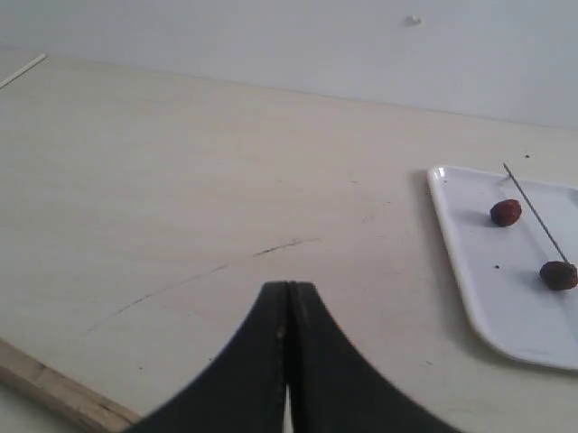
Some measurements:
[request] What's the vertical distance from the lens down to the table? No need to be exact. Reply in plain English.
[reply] The lens's height over the table is 266 mm.
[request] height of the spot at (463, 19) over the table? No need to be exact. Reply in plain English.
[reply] Relative to the table, the height of the spot at (463, 19) is 135 mm.
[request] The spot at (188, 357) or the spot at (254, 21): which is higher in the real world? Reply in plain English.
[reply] The one that's higher is the spot at (254, 21).
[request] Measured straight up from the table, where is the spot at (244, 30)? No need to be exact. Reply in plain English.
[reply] Measured up from the table, the spot at (244, 30) is at 79 mm.
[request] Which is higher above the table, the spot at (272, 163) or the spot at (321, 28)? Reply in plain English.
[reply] The one that's higher is the spot at (321, 28).
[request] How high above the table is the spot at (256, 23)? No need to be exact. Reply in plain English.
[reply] Relative to the table, the height of the spot at (256, 23) is 91 mm.
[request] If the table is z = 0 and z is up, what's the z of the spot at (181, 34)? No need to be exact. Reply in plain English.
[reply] Measured up from the table, the spot at (181, 34) is at 60 mm.
